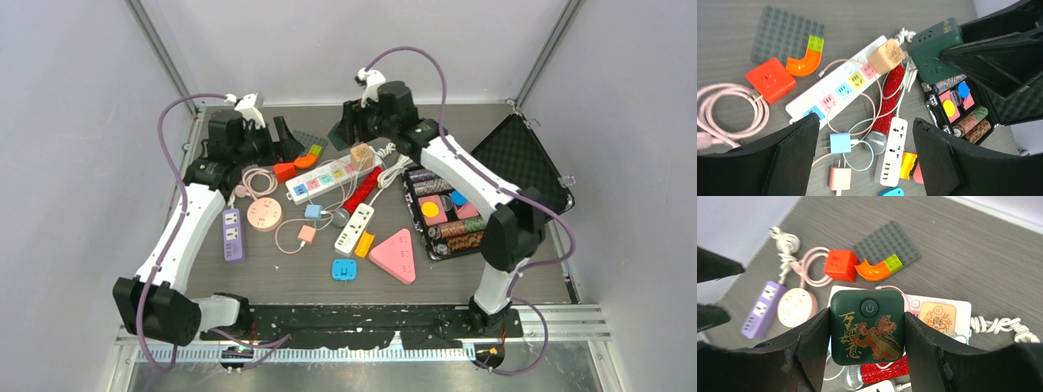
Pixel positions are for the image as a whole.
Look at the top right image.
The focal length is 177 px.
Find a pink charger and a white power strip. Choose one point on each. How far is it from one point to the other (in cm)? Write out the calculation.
Pink charger: at (840, 178), depth ≈ 36.1 cm
White power strip: at (836, 87), depth ≈ 38.5 cm
Difference in the image plane ≈ 18.8 cm
Depth difference = 38.5 − 36.1 = 2.4 cm
Total distance = √(difference in the image plane² + depth difference²) = √(18.8² + 2.4²) = 19.0 cm
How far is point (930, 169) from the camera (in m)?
0.104
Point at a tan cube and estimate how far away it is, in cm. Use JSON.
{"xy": [886, 56], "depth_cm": 38.5}
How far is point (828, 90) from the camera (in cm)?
37.6
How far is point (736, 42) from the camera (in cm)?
34.4
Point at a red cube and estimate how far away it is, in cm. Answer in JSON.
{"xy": [771, 79], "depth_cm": 30.7}
